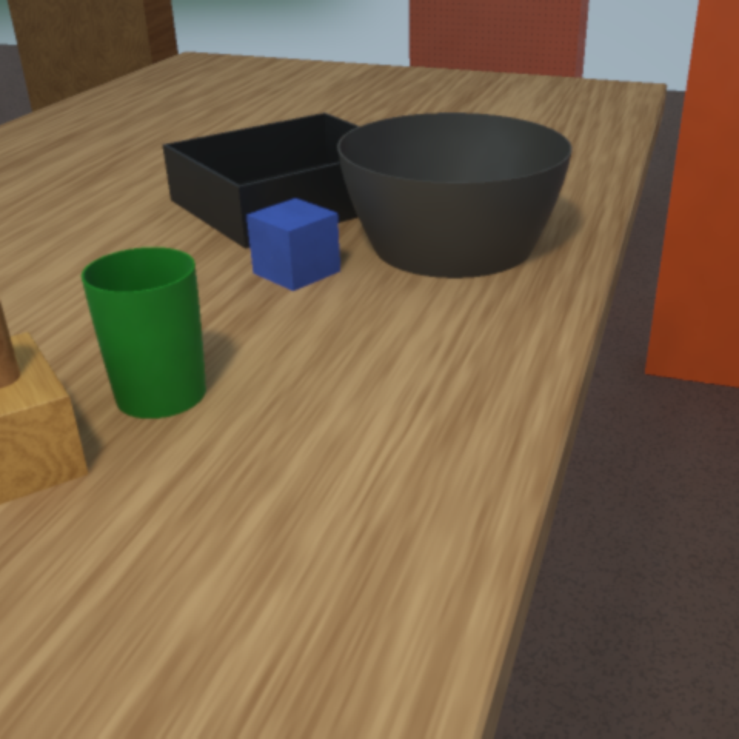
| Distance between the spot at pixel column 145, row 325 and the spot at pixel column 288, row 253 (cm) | 14 cm |
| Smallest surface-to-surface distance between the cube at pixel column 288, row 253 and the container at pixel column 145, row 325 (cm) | 10 cm |
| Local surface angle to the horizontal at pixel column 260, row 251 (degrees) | 90° |
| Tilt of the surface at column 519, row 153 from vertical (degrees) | 14° |
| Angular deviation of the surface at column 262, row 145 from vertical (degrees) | 0° |
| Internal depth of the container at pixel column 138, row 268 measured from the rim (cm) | 6 cm |
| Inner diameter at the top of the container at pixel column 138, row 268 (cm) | 4 cm |
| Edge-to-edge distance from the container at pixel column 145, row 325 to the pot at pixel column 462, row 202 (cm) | 13 cm |
